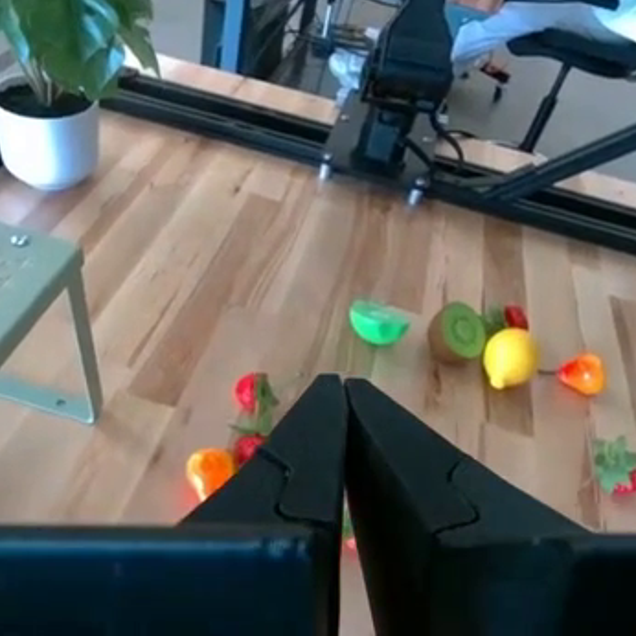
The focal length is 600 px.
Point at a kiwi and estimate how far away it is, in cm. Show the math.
Location: (456, 333)
Endpoints: (457, 302), (457, 363)
Apparent span = 363 − 302 = 61 px
Actual span ≈ 5.1 cm
Depth = focal length × actual span ÷ apparent span = 600 × 5.1 ÷ 61 = 50.2 cm
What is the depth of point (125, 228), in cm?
56.1
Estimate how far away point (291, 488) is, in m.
0.066
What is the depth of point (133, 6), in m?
0.465
